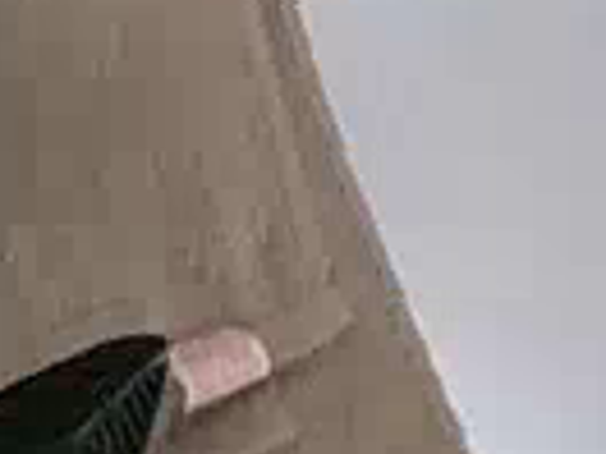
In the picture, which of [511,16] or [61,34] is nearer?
[61,34]

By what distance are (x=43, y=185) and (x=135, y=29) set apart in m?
0.054

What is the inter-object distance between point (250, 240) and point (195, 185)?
0.025 meters

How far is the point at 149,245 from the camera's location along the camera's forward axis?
313 millimetres

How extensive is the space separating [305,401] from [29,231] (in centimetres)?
10.0

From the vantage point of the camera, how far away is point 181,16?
32.4 centimetres

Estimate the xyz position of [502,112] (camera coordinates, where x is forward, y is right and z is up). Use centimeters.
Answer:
(41.8, 8.4, 4.8)

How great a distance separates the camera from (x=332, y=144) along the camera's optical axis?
0.355m

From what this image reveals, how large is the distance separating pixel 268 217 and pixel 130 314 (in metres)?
0.054

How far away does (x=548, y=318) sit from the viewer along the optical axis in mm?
424

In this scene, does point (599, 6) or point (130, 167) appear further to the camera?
point (599, 6)

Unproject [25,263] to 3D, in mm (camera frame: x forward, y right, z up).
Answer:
(297, -72, -9)

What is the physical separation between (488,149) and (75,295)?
7.16 inches

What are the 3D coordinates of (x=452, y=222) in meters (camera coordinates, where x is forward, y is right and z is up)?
(0.395, 0.059, 0.002)

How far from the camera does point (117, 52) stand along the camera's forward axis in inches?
12.32

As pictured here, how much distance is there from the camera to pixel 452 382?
0.387 metres

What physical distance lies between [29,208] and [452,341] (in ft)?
0.544

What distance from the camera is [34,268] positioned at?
299 millimetres

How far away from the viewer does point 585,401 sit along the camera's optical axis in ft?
1.418

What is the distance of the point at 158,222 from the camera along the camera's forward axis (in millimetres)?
315

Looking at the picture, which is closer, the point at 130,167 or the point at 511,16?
the point at 130,167
